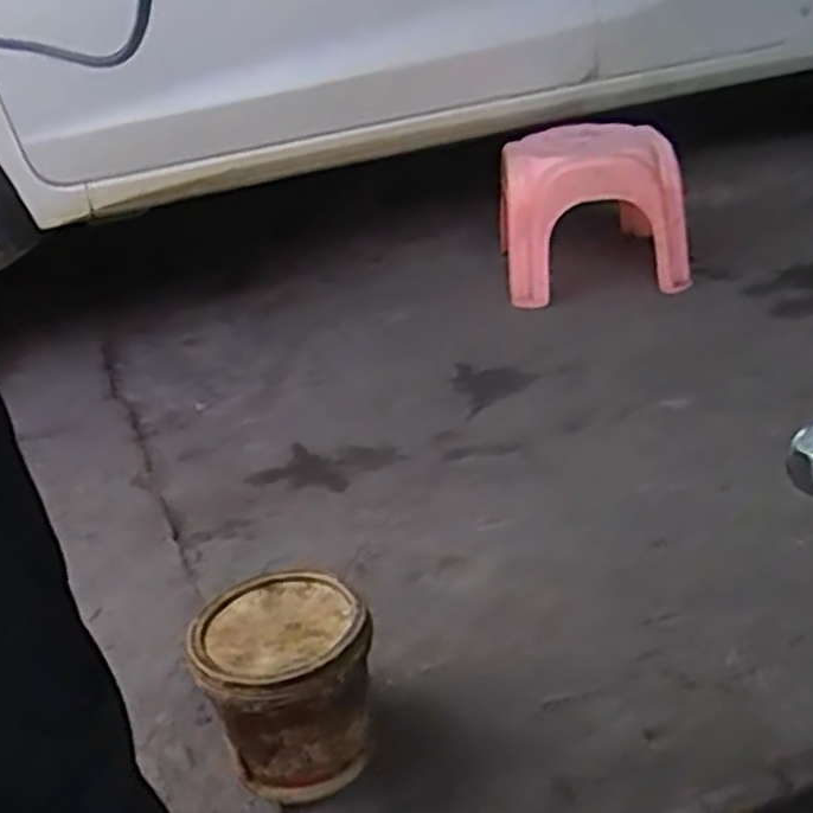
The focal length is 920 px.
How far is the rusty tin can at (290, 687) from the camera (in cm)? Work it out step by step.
Opposite edges: (290, 570), (290, 805)
True size ≈ 17.0 cm
Size in the image = 805 - 570 = 235 px
Distance from the camera = focal length × true size / size in the image = 920 × 17.0 / 235 = 66.6 cm
